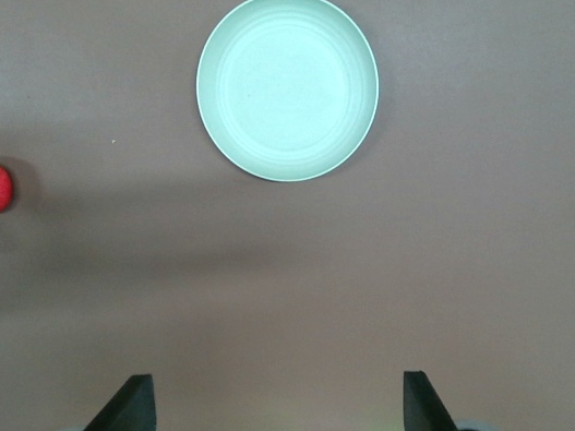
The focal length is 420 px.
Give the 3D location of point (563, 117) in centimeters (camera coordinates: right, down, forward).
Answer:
(36.2, -12.9, 53.6)

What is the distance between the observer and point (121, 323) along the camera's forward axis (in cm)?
64.0

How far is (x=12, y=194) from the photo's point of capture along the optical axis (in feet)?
1.97

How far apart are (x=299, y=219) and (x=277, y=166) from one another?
0.08m

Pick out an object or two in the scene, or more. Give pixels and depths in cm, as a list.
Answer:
- green plate (287, 85): 54.2 cm

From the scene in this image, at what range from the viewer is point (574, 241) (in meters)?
0.57

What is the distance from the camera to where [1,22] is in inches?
21.55

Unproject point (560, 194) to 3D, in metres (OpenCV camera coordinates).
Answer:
(0.375, -0.029, 0.560)

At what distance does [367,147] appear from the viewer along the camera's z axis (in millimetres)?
559

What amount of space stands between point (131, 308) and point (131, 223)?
131 mm

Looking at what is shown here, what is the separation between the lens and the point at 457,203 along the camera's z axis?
1.872 feet

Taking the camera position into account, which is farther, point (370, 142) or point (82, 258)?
point (82, 258)

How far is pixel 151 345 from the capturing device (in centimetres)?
64.6

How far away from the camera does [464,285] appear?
23.56 inches

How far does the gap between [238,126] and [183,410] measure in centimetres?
45.6

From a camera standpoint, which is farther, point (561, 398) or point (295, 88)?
point (561, 398)

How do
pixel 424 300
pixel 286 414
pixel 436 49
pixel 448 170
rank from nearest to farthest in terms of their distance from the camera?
1. pixel 436 49
2. pixel 448 170
3. pixel 424 300
4. pixel 286 414

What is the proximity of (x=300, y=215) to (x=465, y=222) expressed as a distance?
0.23 m
